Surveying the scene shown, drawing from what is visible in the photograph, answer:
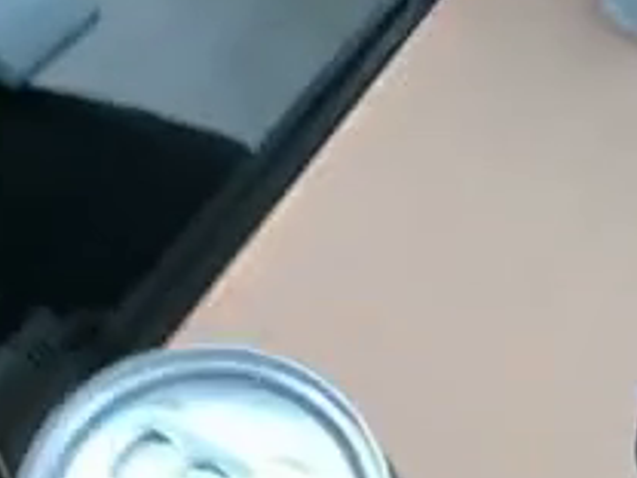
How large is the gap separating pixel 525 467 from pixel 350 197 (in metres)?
0.118

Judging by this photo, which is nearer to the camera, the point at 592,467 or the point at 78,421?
the point at 78,421

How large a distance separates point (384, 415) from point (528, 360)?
4.9cm

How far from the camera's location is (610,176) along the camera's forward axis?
14.51 inches

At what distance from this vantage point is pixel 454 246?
343mm

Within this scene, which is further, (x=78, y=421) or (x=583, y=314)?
(x=583, y=314)

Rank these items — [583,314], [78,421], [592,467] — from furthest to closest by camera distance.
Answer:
[583,314] → [592,467] → [78,421]

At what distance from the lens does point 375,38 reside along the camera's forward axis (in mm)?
429

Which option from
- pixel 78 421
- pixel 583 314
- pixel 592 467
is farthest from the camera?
pixel 583 314

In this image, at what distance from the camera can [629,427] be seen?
0.968ft

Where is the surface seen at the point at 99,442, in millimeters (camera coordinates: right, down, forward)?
(-32, 30, 144)

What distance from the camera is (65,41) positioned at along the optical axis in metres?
0.680

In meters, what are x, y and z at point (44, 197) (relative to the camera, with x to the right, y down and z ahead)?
(-0.161, -0.024, 0.569)

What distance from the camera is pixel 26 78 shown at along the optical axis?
64.4cm

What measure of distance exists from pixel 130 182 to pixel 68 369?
30.5 centimetres

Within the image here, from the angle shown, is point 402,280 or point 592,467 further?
point 402,280

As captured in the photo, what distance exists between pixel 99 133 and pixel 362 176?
11.49 inches

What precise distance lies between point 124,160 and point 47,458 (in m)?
0.466

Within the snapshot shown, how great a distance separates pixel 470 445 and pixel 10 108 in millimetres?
441

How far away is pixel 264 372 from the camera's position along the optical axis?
0.150m

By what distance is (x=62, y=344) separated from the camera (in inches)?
11.22

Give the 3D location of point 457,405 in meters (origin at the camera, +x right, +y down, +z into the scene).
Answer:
(0.040, 0.050, 0.298)

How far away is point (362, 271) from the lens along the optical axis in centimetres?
33.5
